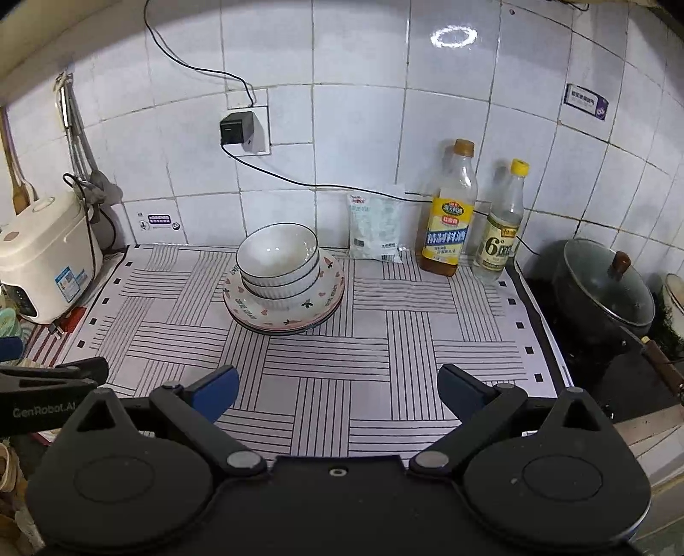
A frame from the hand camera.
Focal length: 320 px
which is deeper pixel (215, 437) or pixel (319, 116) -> pixel (319, 116)
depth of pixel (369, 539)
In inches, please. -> 1.5 inches
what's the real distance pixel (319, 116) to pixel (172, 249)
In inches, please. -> 16.8 inches
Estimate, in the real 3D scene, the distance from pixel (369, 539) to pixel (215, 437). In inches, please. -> 1.7 inches
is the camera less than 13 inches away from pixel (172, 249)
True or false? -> false
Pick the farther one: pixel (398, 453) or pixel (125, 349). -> pixel (125, 349)
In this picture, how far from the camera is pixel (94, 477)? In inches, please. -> 1.6 inches
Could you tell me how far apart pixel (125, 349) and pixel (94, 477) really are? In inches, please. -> 21.1 inches
